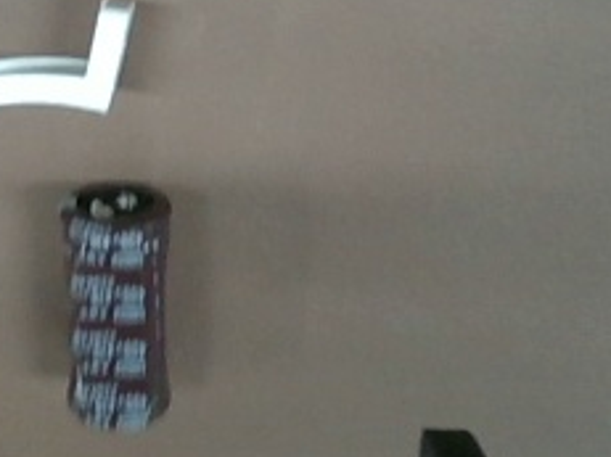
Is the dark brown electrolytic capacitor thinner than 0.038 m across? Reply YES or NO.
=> YES
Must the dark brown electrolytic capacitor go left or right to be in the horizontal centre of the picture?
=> right
